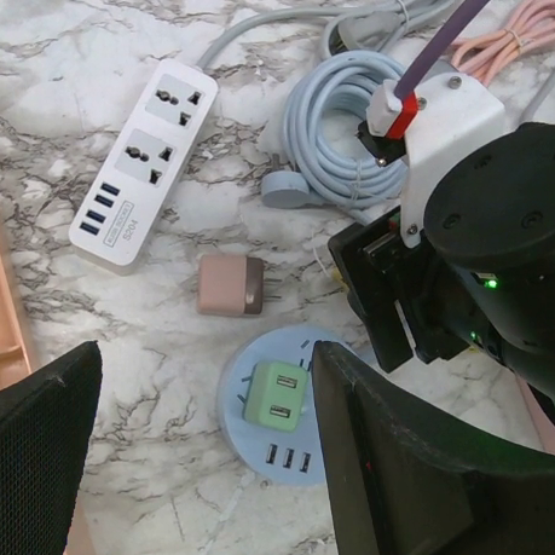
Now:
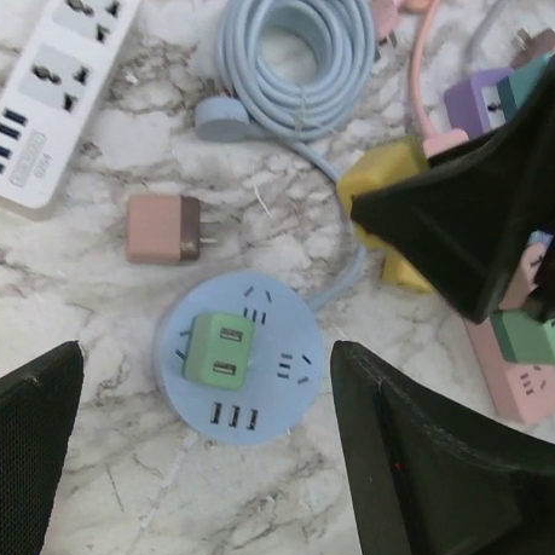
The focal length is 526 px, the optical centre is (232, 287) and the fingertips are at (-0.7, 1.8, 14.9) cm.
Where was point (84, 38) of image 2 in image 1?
[169, 123]
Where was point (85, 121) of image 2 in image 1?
[167, 192]
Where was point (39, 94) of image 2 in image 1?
[130, 170]
